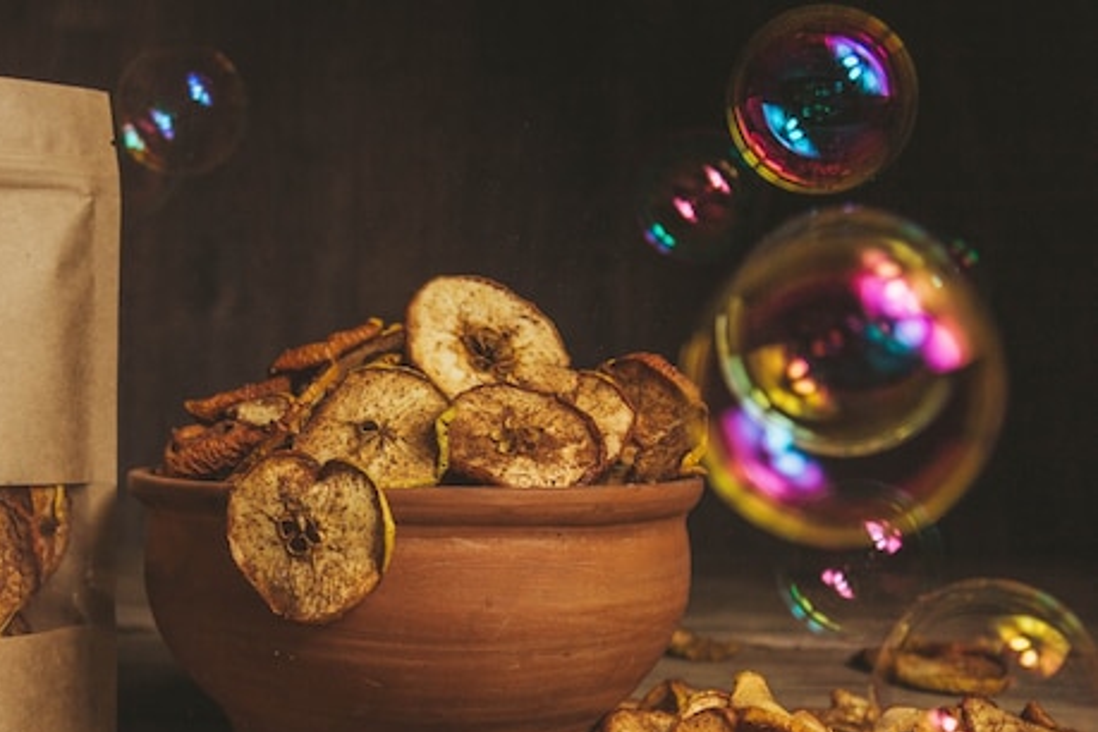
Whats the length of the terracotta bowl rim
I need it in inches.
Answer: 6.7 inches
